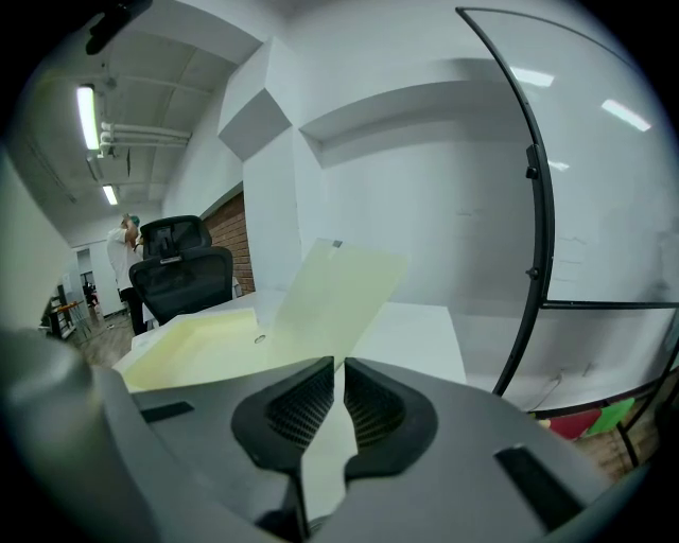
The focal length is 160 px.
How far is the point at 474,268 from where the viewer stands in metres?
0.478

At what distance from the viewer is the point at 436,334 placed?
11.81 inches

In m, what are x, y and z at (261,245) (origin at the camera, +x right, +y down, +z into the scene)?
(-0.388, -0.150, 0.745)

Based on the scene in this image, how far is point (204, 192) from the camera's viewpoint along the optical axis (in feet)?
3.778

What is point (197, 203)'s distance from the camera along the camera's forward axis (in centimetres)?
126.3

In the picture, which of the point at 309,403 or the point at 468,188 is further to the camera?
the point at 468,188

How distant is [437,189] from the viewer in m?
0.486

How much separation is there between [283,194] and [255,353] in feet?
1.945

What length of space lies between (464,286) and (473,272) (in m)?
0.065

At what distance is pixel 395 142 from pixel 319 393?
773 mm

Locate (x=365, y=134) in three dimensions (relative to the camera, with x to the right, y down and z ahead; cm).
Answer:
(11.3, -61.0, 55.2)

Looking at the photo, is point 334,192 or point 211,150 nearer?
point 334,192

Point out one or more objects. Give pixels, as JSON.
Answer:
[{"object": "black-framed glass panel", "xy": [594, 213]}]

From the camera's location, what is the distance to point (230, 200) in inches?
43.98

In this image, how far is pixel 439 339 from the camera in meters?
0.282

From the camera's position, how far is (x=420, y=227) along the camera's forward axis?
1.800ft

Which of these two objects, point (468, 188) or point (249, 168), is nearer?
point (468, 188)

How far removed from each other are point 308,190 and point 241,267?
99.4 centimetres
